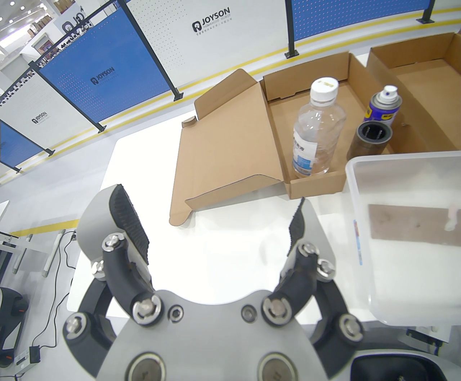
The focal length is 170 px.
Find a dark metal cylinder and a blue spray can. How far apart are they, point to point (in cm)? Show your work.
Dark metal cylinder: at (369, 139), depth ≈ 26.0 cm
Blue spray can: at (383, 108), depth ≈ 25.2 cm
Difference in the image plane ≈ 5.3 cm
Depth difference = 26.0 − 25.2 = 0.8 cm
Distance = √(difference in the image plane² + depth difference²) = √(5.3² + 0.8²) = 5.4 cm
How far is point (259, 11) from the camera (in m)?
1.609
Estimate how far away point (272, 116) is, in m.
0.448
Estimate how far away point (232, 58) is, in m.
2.024
